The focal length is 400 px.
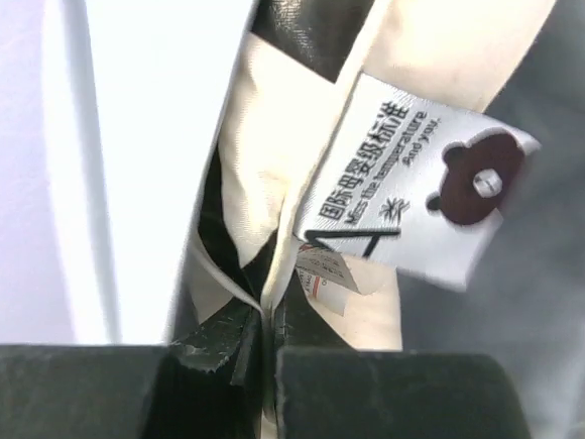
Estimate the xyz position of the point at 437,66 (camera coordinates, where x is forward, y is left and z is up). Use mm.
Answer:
(79, -29, 30)

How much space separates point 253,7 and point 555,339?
23.4 centimetres

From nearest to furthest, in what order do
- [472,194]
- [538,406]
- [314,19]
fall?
[314,19] < [472,194] < [538,406]

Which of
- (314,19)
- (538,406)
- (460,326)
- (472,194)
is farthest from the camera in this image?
(460,326)

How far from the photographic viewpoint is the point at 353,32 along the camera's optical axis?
0.072 meters

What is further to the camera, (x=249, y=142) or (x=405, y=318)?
(x=405, y=318)

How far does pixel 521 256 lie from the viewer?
227 mm

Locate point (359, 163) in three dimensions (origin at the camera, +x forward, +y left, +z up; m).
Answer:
(0.081, -0.014, 0.011)

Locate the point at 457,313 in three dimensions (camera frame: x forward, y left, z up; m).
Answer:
(0.256, -0.107, -0.061)

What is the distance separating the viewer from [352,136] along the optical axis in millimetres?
77

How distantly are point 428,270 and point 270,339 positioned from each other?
46 mm

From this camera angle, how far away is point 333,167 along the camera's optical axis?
3.15 inches

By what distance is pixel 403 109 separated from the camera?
0.250ft

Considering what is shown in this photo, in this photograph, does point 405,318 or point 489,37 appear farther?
point 405,318

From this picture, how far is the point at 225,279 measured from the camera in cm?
10.2

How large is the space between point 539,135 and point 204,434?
0.236m

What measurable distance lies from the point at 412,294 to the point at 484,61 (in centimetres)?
21.9

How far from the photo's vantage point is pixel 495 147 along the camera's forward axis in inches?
3.48

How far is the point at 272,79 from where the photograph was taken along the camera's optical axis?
3.09 inches

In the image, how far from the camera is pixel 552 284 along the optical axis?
21.7cm

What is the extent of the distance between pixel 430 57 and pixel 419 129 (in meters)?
0.014

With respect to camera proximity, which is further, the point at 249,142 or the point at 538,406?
the point at 538,406

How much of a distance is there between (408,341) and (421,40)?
24.7 centimetres
